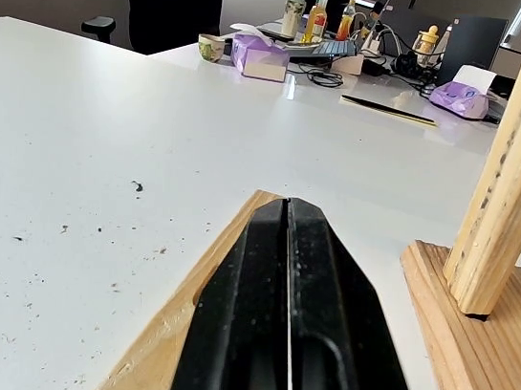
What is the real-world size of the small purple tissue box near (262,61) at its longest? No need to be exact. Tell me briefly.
Physically, the small purple tissue box near (262,61) is about 12 cm in length.
